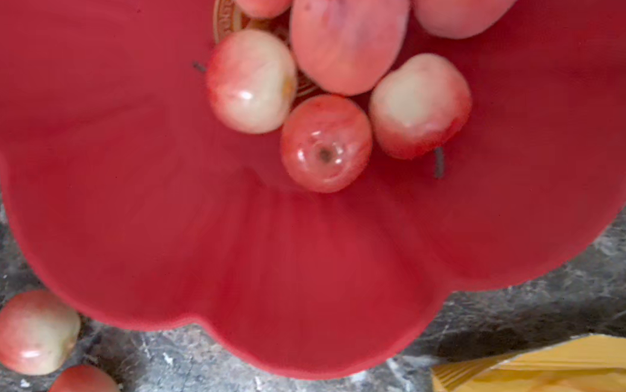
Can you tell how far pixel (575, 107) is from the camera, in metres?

0.150 metres or so.

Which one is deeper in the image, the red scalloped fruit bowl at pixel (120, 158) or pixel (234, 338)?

The red scalloped fruit bowl at pixel (120, 158) is the more distant one.

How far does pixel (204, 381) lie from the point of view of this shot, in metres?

0.187 metres.

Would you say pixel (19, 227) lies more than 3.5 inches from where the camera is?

yes

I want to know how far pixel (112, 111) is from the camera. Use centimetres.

Approximately 16.9 centimetres.

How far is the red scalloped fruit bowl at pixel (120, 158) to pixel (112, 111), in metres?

Close to 0.020 metres.

